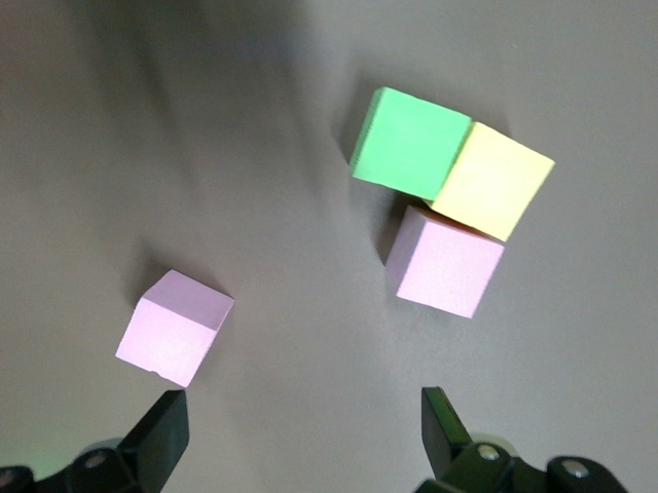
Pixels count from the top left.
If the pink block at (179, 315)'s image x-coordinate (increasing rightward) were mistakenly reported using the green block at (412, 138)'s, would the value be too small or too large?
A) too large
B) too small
A
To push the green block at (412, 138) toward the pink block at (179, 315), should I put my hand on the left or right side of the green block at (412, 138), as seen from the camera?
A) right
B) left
A
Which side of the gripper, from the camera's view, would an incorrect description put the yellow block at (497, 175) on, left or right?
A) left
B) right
A
